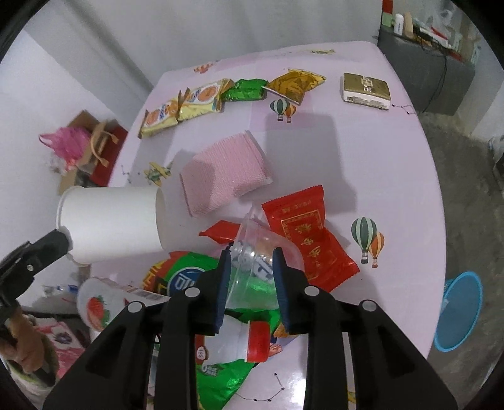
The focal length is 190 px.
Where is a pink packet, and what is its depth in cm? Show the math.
Position in the image: (227, 173)
Edges: (184, 191), (263, 153)
Apparent size = sqrt((263 - 184)^2 + (191 - 153)^2) = 88 px
True size: about 11.2 cm
Depth = focal length * true size / apparent size = 190 * 11.2 / 88 = 24.2 cm
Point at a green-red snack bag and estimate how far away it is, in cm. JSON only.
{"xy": [179, 278], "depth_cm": 19.2}
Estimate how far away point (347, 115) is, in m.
0.232
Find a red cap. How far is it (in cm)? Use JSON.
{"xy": [257, 342], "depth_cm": 12.8}
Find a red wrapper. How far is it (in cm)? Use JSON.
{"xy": [309, 233], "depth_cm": 19.2}
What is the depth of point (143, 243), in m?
0.119
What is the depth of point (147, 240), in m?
0.119
